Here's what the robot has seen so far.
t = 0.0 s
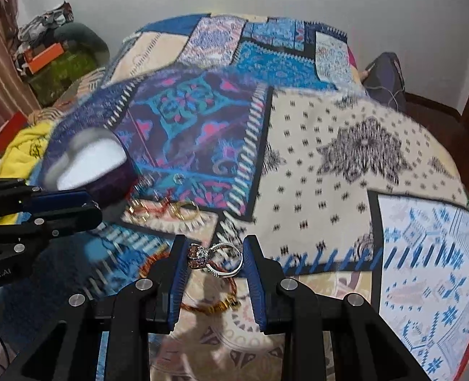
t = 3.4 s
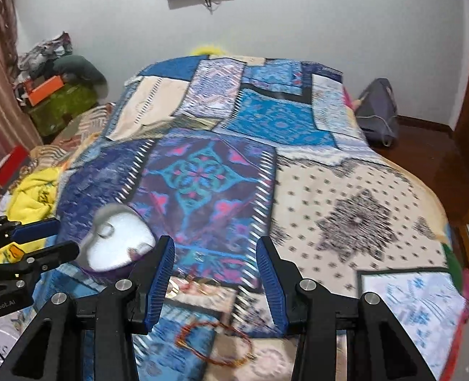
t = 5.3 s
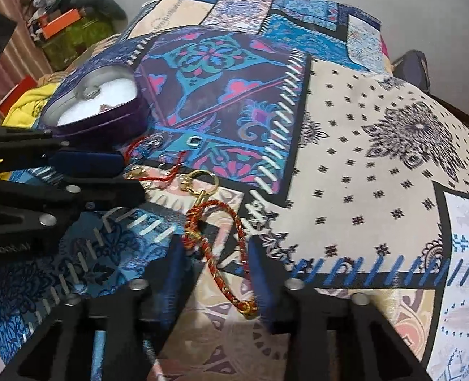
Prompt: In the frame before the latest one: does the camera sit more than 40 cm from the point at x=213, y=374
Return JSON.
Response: {"estimate": false}

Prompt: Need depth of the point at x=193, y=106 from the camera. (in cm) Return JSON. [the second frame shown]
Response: {"estimate_cm": 61.3}

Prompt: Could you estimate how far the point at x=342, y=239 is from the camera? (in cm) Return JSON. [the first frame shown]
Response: {"estimate_cm": 12.7}

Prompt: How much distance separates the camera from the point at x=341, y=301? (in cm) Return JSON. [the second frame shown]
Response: {"estimate_cm": 7.2}

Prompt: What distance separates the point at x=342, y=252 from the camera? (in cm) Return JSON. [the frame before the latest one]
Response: {"estimate_cm": 20.3}

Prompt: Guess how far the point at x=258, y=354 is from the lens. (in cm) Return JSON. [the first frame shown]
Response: {"estimate_cm": 10.9}

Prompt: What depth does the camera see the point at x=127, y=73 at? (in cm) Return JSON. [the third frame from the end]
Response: {"estimate_cm": 51.5}

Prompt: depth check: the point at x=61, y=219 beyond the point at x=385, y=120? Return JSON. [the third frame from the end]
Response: {"estimate": false}

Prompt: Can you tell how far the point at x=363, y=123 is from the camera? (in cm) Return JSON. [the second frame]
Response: {"estimate_cm": 117.4}

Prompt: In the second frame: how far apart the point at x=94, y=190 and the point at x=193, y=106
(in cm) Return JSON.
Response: {"estimate_cm": 40.1}

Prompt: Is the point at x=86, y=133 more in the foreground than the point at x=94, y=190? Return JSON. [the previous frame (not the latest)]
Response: {"estimate": false}

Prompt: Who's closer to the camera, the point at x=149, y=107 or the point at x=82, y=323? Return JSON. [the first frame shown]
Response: {"estimate": "point at x=82, y=323"}

